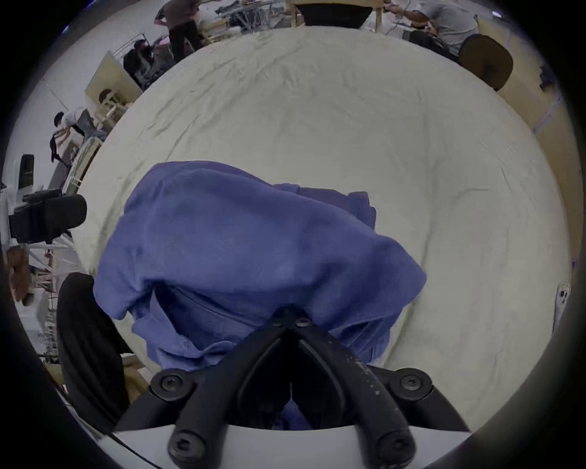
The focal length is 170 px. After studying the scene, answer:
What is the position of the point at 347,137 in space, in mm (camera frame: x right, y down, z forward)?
(53, -95, 147)

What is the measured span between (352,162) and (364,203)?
0.042m

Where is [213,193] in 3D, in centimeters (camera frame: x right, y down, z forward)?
(-4.9, -2.6, 9.7)

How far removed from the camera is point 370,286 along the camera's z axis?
0.095 m

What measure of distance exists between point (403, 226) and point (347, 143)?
91mm

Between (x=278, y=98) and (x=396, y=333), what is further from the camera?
(x=278, y=98)

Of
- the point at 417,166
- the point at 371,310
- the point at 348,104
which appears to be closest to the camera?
the point at 371,310

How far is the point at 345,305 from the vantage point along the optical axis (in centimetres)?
9.5

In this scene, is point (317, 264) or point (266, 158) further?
point (266, 158)

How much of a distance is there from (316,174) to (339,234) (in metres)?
0.068

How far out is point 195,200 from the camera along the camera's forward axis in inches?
3.87

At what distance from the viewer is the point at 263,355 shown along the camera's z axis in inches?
2.40

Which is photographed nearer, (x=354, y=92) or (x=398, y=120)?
(x=398, y=120)

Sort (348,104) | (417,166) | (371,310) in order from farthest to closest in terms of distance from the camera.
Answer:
(348,104)
(417,166)
(371,310)

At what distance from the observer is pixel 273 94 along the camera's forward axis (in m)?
0.184

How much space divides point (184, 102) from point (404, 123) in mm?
380

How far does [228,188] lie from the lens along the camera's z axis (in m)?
0.097

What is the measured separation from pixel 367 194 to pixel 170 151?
0.841 feet

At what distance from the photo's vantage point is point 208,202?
0.097 metres

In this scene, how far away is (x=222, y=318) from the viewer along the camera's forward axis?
4.12 inches

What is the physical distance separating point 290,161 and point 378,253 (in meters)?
0.107

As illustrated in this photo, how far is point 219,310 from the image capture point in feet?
0.349

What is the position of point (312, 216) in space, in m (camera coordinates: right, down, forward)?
(0.011, -0.010, 0.094)
